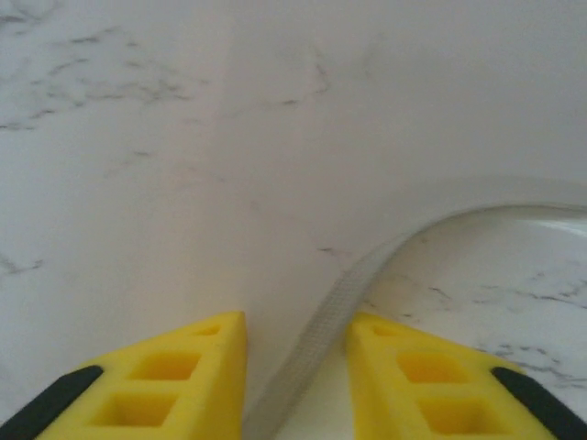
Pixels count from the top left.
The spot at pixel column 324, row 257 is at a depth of 4 inches.
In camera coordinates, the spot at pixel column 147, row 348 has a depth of 3 inches.
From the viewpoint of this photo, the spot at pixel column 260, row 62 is 3 inches away.
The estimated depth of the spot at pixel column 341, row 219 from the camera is 4 inches.
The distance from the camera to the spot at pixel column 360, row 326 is 3 inches.
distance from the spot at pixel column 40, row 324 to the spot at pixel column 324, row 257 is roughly 3 inches
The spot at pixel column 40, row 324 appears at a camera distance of 4 inches.
